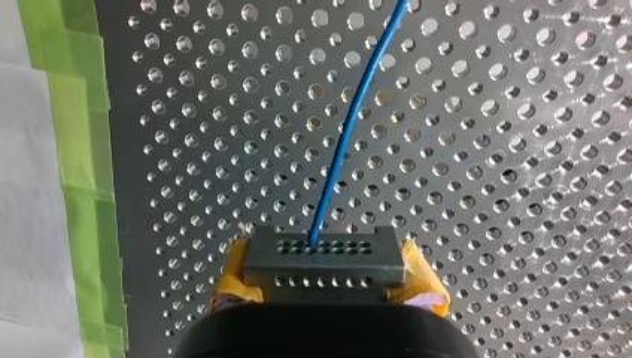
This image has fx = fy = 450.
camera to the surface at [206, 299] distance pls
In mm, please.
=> 350 millimeters
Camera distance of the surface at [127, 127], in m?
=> 0.296 meters
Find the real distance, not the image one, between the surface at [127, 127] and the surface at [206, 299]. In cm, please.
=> 14.2 centimeters
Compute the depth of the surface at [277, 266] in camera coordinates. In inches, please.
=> 4.5 inches
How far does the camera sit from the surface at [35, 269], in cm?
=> 37.1 centimeters
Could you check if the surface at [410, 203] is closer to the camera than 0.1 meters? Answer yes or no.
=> no
